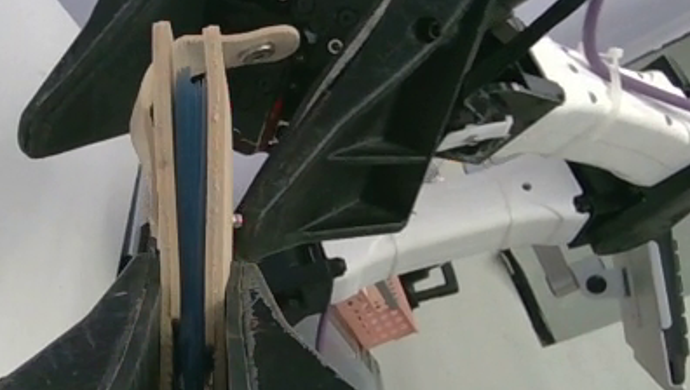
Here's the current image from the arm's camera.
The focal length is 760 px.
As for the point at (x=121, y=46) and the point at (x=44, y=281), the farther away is the point at (x=44, y=281).
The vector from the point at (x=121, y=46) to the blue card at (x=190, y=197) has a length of 11.0 centimetres.
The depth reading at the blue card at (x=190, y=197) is 12.6 centimetres.
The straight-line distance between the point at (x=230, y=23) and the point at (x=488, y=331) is 259.8 centimetres.
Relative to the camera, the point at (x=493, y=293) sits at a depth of 281.3 centimetres.
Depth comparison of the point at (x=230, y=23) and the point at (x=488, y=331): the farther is the point at (x=488, y=331).
